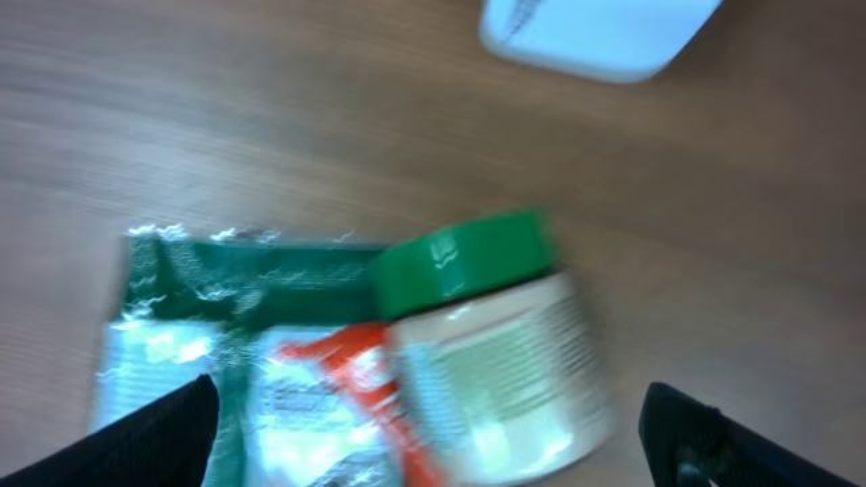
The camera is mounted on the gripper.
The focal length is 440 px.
1. Is the jar within 1 centimeter of the axis the gripper points along?
No
2. To widen the gripper's gap from the green cap at column 485, row 254, is a move to the left or to the right needed?
Left
3. If the robot picked up the jar, which way would it have to carry it in the image to reach the green cap at column 485, row 254, down or up?
Up
